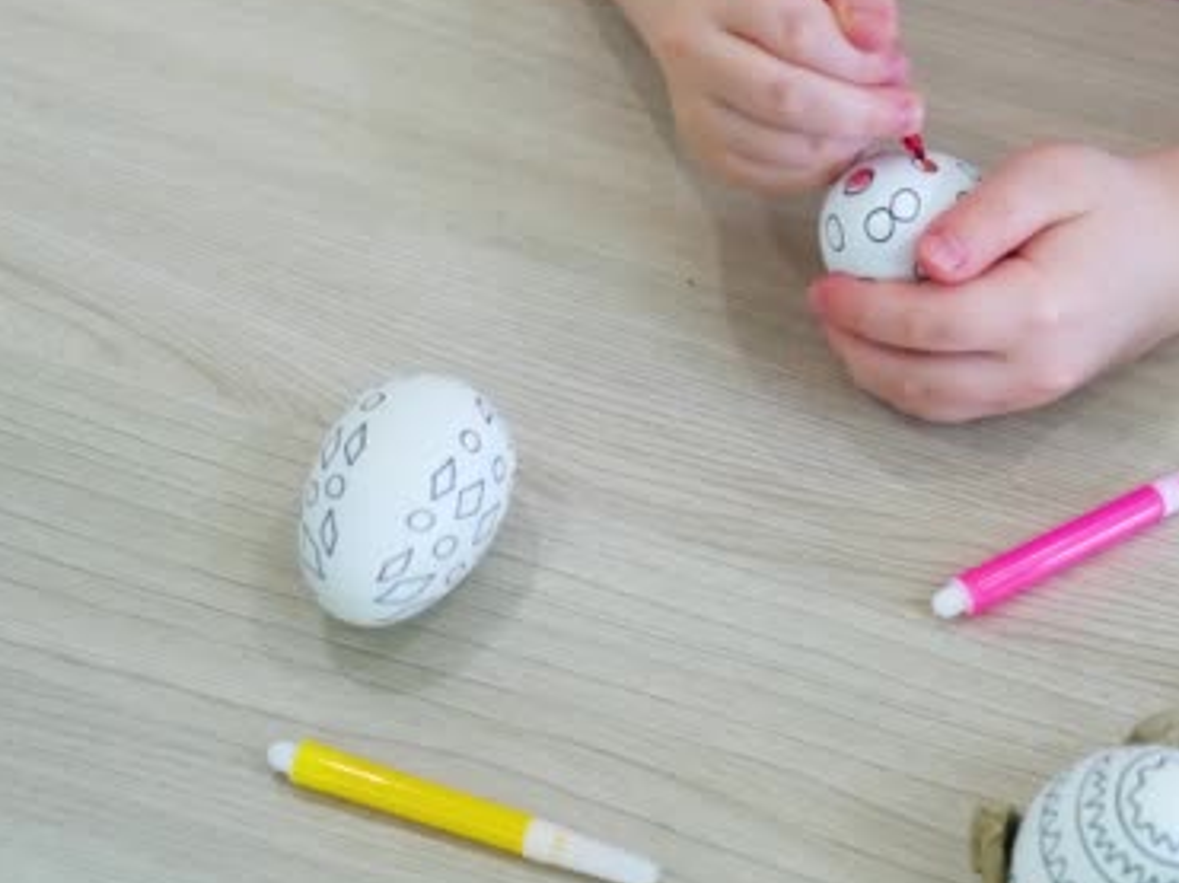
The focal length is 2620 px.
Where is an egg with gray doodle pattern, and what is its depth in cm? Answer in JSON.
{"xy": [403, 498], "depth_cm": 55.1}
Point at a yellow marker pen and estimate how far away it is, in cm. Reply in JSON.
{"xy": [457, 814], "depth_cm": 52.9}
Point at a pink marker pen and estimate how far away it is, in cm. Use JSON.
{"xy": [1088, 533], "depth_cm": 57.8}
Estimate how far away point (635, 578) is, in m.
0.57
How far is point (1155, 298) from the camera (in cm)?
60.9
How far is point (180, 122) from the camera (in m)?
0.66
